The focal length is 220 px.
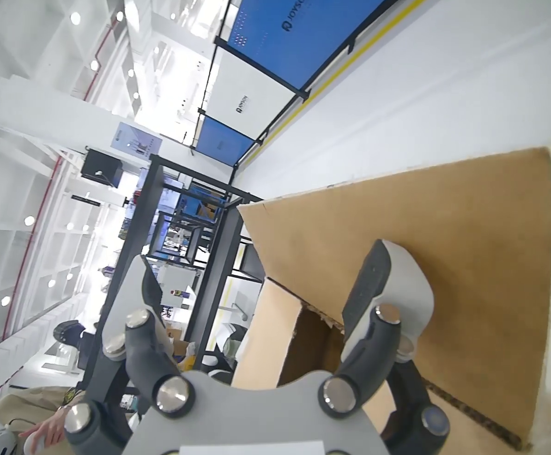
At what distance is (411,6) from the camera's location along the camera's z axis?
1.493 metres

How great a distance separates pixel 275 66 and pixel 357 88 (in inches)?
46.59

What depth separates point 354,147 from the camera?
159.5 centimetres

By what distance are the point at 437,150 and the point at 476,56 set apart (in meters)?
0.493

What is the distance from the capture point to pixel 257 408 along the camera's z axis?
5.9 cm

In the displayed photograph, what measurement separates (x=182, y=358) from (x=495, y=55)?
71.74 inches

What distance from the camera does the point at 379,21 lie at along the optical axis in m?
1.827

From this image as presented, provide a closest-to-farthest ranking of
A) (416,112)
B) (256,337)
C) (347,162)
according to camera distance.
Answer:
(256,337) → (416,112) → (347,162)

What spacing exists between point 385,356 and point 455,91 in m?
1.445

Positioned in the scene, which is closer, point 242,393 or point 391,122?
point 242,393

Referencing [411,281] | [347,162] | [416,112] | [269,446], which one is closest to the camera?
[269,446]

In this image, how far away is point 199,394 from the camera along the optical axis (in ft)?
0.199

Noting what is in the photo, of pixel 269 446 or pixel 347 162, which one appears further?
pixel 347 162

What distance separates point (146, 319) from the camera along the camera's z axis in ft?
0.246

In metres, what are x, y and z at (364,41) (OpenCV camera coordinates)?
(0.812, -1.684, 1.943)

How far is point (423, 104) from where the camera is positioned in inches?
46.14

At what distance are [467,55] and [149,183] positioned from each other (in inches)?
60.92

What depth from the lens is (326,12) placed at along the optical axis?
5.935ft

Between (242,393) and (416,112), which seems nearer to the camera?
(242,393)

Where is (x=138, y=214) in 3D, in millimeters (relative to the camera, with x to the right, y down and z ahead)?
(-434, -38, 689)

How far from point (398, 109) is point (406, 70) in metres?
0.299

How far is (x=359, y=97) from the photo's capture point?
174.6 cm

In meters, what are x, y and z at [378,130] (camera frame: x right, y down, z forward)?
(0.665, -0.625, 1.436)
